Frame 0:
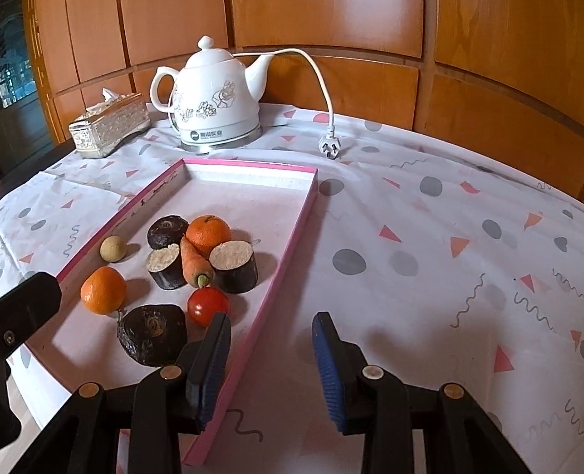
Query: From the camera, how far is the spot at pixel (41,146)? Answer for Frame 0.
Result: approx. 257.2 centimetres
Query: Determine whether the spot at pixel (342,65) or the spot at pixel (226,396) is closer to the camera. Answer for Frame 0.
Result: the spot at pixel (226,396)
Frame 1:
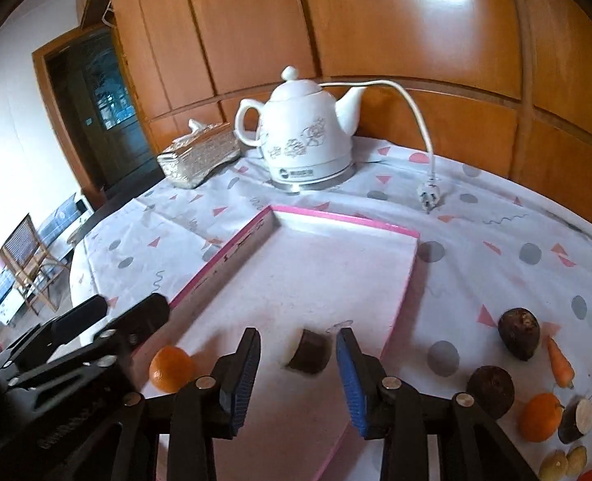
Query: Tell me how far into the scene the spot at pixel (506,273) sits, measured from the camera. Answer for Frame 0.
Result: approx. 23.8 centimetres
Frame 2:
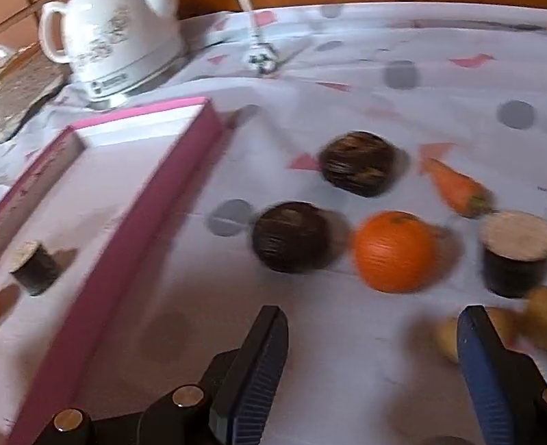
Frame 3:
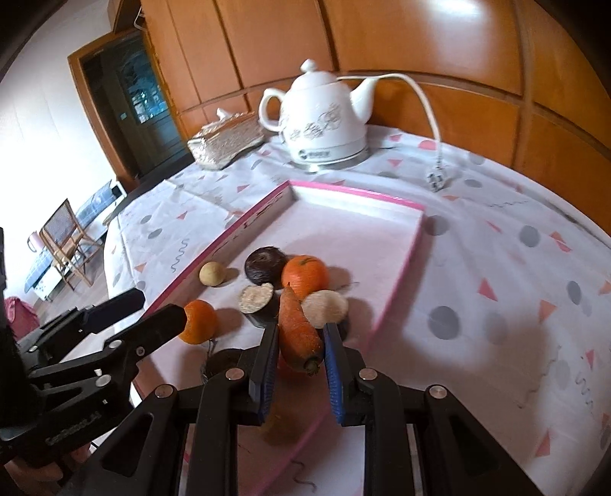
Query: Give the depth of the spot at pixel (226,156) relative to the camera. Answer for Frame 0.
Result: approx. 39.7 centimetres
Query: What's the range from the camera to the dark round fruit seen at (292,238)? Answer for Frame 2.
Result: approx. 20.9 centimetres
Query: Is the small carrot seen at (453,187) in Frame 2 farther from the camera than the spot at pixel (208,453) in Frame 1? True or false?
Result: true
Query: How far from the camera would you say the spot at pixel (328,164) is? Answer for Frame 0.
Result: approx. 34.9 centimetres
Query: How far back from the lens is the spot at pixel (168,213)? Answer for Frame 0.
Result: approx. 29.9 centimetres
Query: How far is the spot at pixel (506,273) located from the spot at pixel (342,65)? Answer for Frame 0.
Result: approx. 41.8 centimetres
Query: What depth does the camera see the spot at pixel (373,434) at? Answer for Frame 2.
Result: approx. 14.8 centimetres
